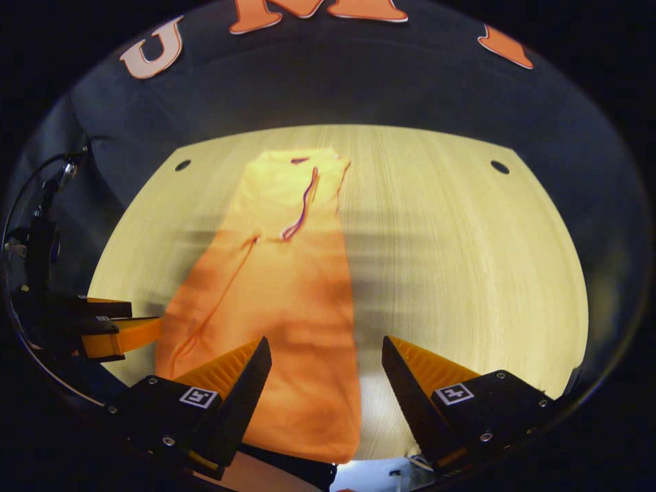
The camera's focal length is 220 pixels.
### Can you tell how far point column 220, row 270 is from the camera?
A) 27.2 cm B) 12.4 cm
A

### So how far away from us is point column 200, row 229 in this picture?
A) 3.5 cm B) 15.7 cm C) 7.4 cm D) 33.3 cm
D

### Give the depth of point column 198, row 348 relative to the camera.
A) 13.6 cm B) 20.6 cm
B

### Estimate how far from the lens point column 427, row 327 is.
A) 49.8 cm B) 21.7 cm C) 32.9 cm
B

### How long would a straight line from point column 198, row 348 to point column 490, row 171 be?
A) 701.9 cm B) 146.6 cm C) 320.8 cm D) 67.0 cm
D

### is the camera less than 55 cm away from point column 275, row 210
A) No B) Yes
B

